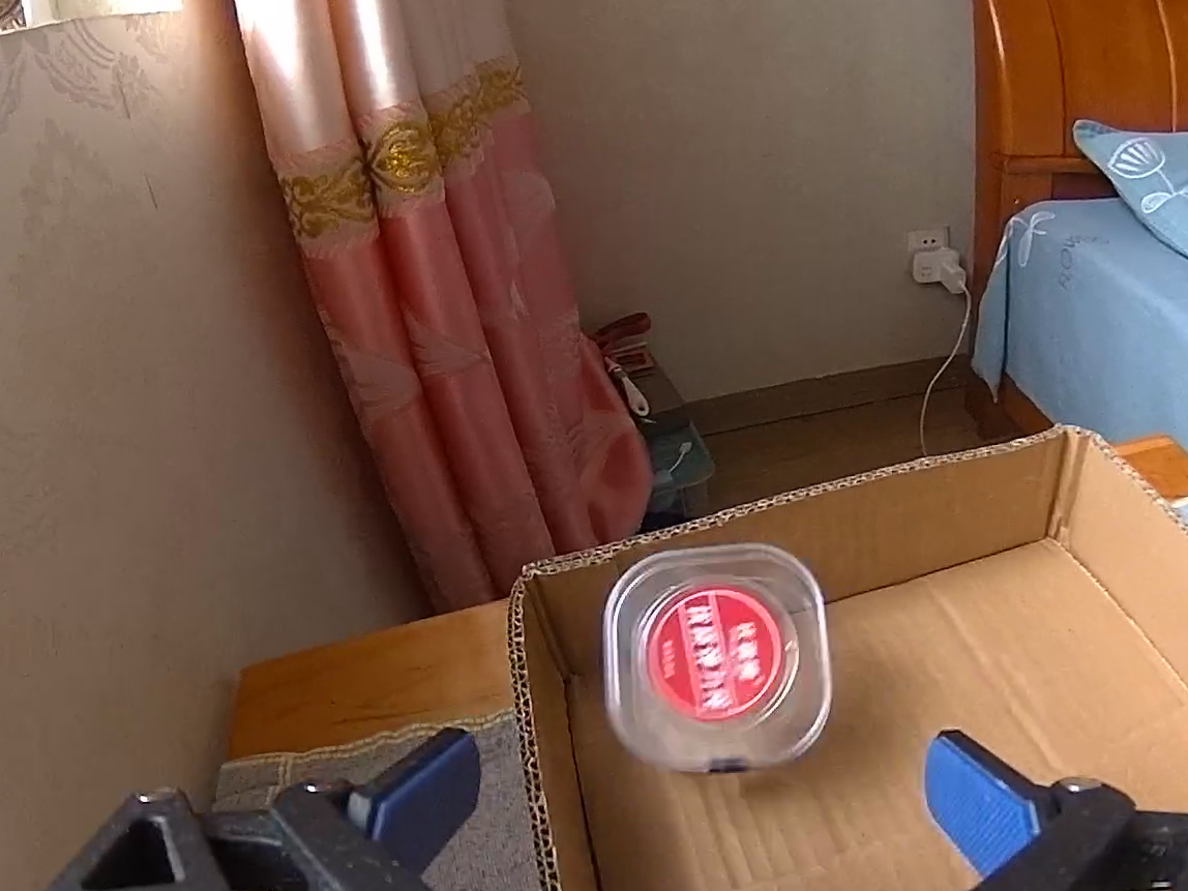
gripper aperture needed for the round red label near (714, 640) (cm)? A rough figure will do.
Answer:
I'd estimate 5cm.
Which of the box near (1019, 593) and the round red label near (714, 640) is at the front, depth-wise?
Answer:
The round red label, by the look of it.
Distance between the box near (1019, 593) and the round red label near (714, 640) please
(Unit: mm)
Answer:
Approximately 150mm.
